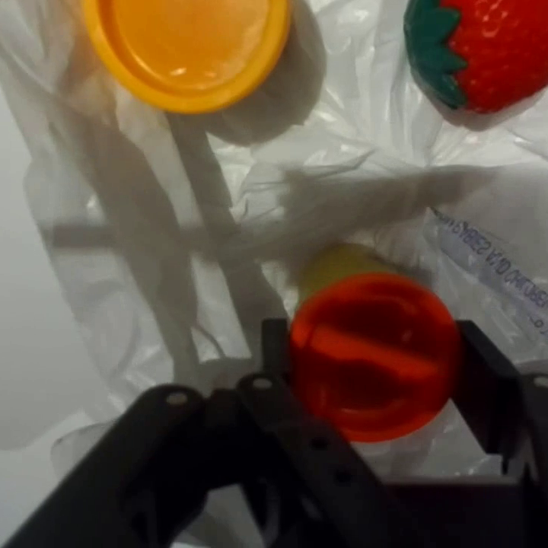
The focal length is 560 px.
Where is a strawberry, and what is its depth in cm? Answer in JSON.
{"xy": [501, 54], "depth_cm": 13.8}
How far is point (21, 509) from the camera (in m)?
0.29
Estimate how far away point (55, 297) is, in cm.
23.7
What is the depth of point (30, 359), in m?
0.25
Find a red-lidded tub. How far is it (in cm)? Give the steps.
Location: (376, 381)
Endpoints: (299, 298), (444, 407)
Apparent span = sqrt((444 - 299)^2 + (407 - 298)^2) = 181 px
True span ≈ 4.9 cm
Depth = focal length * true span / apparent span = 560 * 4.9 / 181 = 15.2 cm
